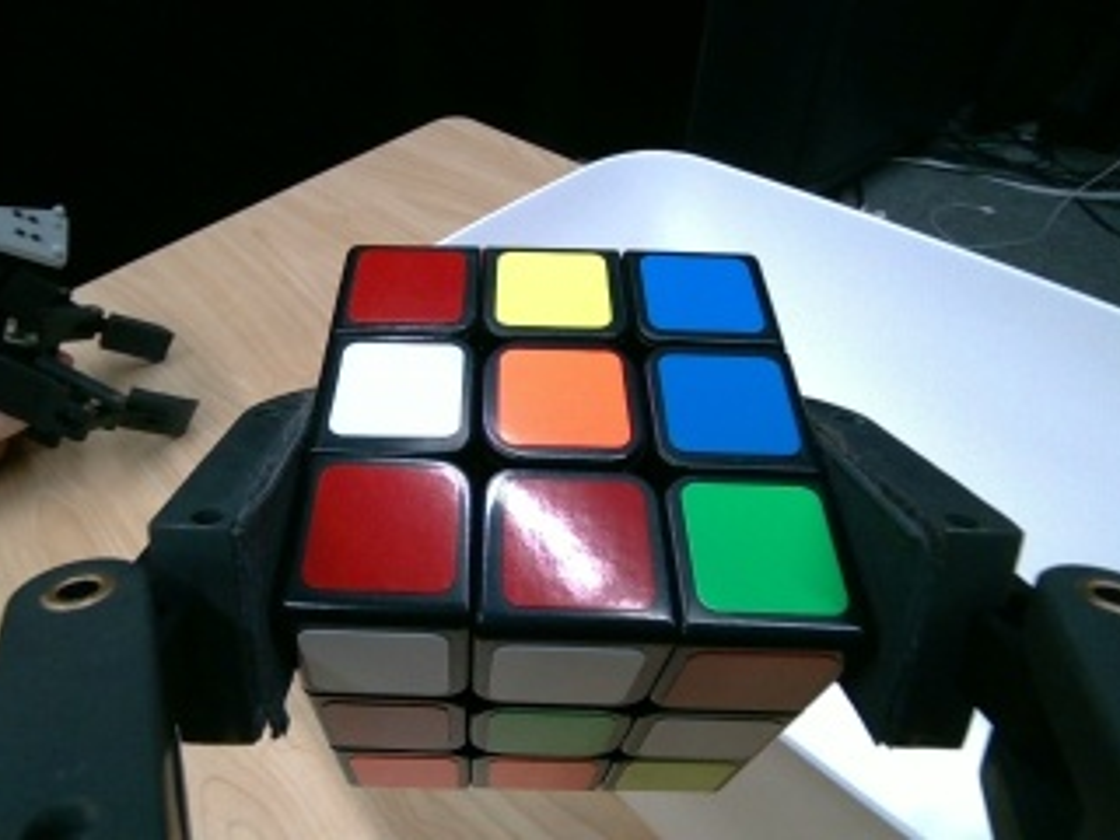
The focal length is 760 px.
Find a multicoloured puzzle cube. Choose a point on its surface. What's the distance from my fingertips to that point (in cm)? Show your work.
Where the fingertips would meet: at (545, 463), depth ≈ 11.2 cm
Multicoloured puzzle cube: at (572, 603), depth ≈ 7.4 cm
Forward = object depth − fingertip depth = 7.4 − 11.2 = -3.8 cm
Right of the fingertips ≈ 0.0 cm
Down from the fingertips ≈ 1.1 cm
Distance = √(forward² + right² + down²) = √((-3.8)² + 0.0² + 1.1²) = 4.0 cm
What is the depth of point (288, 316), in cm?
51.5
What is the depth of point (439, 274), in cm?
10.5
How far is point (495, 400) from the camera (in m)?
0.09
